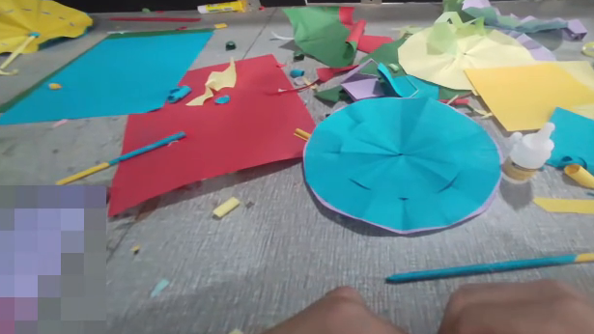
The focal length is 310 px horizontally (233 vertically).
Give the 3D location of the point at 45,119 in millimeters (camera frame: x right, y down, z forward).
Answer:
(-330, -94, 503)

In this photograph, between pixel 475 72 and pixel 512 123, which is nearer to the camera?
pixel 512 123

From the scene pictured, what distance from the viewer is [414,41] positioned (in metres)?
0.44

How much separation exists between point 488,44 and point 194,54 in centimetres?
50.4

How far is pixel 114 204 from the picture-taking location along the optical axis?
36.8 cm

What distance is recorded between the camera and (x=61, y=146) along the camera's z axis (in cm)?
45.1

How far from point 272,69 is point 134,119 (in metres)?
0.20

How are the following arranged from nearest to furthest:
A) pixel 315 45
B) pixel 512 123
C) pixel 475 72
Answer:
pixel 512 123
pixel 475 72
pixel 315 45

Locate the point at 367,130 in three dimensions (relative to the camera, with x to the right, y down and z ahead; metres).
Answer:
(0.076, -0.050, 0.336)

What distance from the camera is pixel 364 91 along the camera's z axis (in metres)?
0.39

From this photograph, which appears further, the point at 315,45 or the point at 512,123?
the point at 315,45

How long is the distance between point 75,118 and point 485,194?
20.63 inches

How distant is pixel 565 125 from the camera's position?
0.30m

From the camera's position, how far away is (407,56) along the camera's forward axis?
1.396 feet

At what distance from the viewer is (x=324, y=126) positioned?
13.61 inches

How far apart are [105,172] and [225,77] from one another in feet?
0.68

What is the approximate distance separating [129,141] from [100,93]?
16.4 cm

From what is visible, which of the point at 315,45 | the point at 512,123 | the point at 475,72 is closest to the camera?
the point at 512,123

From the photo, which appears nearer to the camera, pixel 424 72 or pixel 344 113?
pixel 344 113

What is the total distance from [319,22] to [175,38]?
0.964ft

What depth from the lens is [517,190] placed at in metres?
0.28

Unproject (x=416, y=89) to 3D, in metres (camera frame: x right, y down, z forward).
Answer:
(0.154, -0.129, 0.374)

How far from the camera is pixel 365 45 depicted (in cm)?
47.9
